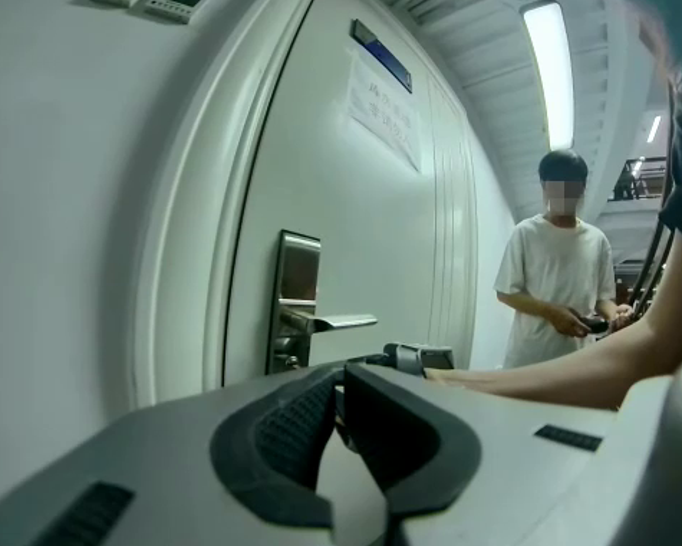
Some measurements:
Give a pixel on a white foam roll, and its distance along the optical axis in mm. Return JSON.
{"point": null, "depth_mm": null}

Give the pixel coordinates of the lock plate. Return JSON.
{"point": [297, 275]}

